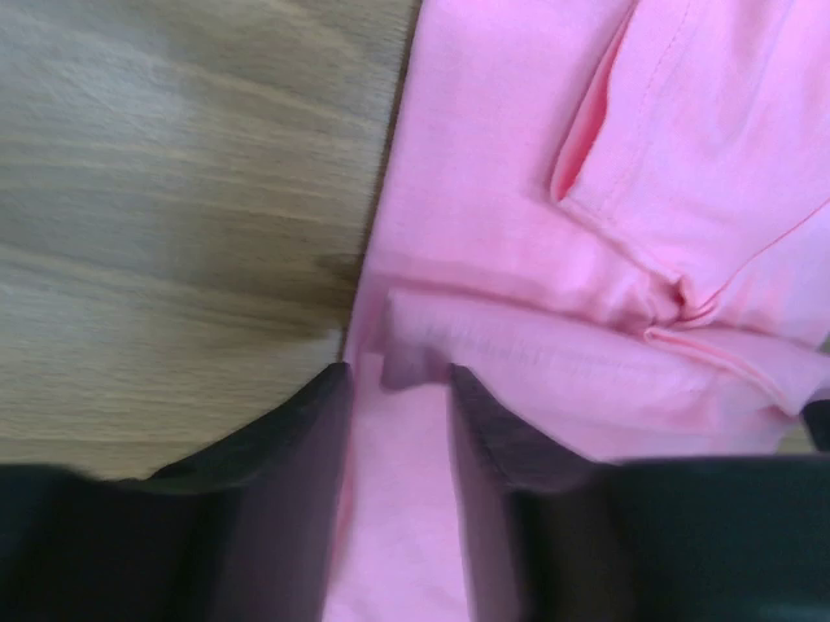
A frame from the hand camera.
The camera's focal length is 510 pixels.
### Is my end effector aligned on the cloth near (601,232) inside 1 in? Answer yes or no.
No

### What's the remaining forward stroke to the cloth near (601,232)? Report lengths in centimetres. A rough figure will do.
4 cm

